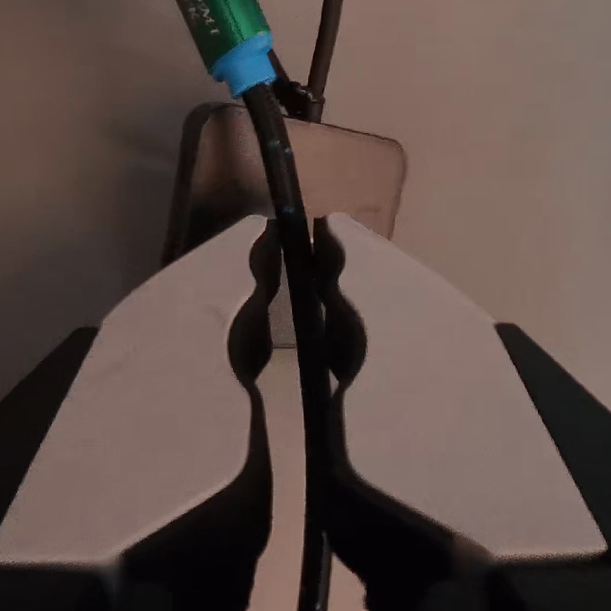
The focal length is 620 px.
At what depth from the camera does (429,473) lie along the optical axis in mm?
75

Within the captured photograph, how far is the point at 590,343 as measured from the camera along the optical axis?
0.26 metres

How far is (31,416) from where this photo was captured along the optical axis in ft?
0.27

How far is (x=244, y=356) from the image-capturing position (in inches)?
3.84

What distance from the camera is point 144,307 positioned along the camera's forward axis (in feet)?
0.33

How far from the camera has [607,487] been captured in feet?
0.24

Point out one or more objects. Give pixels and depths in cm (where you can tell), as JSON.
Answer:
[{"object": "switch", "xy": [354, 173], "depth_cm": 15.9}, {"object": "black HDMI cable", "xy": [313, 363]}]

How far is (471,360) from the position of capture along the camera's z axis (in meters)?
0.09

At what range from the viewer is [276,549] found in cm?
17.1
